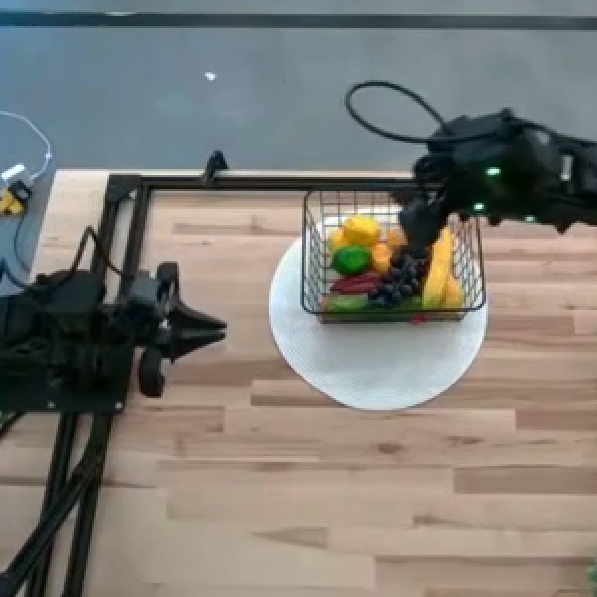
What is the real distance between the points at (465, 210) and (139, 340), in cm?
44.9
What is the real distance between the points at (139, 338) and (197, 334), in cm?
7.3
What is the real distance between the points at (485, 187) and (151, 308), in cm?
42.6
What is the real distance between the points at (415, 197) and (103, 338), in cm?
44.3
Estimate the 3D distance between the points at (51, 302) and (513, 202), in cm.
53.2
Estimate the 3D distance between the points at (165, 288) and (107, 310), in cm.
9.1
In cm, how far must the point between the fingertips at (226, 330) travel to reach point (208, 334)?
2.8
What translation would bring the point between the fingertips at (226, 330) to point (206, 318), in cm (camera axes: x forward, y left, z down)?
-0.5, 2.6, -1.7
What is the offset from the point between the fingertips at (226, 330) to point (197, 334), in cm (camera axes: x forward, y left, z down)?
-2.4, 3.2, 0.4
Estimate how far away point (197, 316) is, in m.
0.864
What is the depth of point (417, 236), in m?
0.682
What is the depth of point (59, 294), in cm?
74.7
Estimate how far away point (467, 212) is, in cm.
70.6
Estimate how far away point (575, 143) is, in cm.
62.6
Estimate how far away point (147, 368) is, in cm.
78.1
